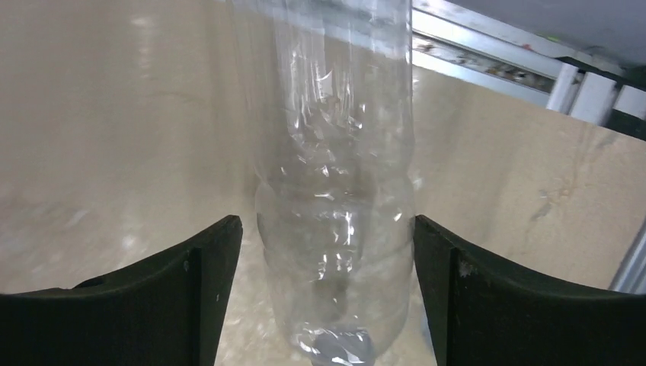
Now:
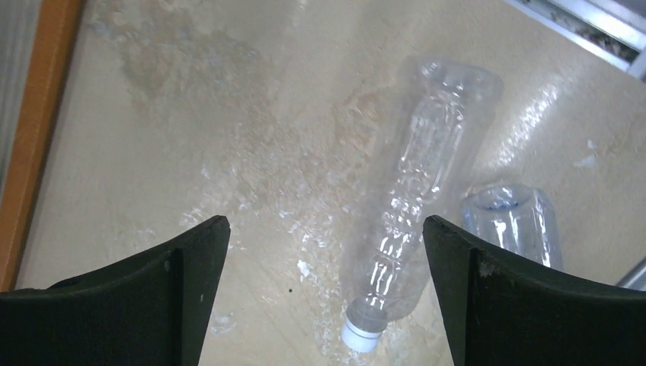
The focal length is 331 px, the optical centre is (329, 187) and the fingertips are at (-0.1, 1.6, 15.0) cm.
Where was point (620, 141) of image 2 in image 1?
[568, 182]
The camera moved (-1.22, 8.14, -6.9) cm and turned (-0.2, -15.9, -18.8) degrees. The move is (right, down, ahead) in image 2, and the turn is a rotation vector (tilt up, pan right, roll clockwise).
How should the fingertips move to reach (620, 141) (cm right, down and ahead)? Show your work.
Same point in image 1: (568, 182)
Lens distortion: small
Without the rotation = (568, 182) rotated by (0.2, 15.9, 18.8) degrees = (730, 298)
Parallax in y = 298 − 141 = 157 px
Pixels from centre = 298 − 187 = 111 px
Depth = (focal length × move down − pixels from centre × move ahead) / parallax = (331 × 8.14 − 111 × (-6.9)) / 157 = (2694.34 − (-765.9)) / 157 = 3460.24 / 157 = 22.0 cm
Right of the camera ≈ 19.8 cm
Down from the camera ≈ -3.1 cm
From the fingertips = (right, down, depth) − fingertips = (19.8, -3.1, 22.0) − (-0.1, 1.6, 15.0) = (19.9, -4.7, 7.0) cm
Would the fingertips close on that exact spot? no
